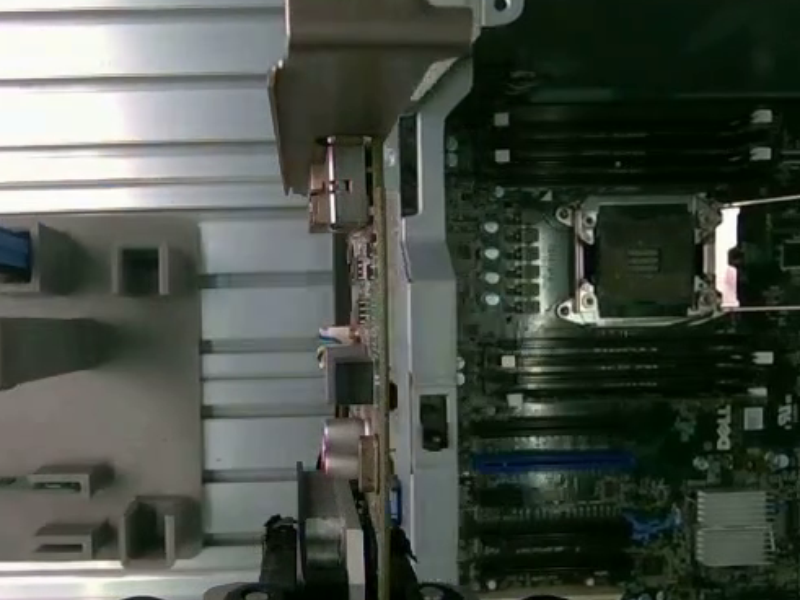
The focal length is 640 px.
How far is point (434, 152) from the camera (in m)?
0.23
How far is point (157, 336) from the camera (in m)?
0.39
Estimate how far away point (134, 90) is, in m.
0.38
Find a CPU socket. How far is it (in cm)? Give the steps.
Pixel: (644, 247)
Edges: (574, 260), (714, 260)
Size in the image = 714 - 574 = 140 px
Physical size: about 8.1 cm
Depth = focal length * physical size / size in the image = 640 * 8.1 / 140 = 37.0 cm
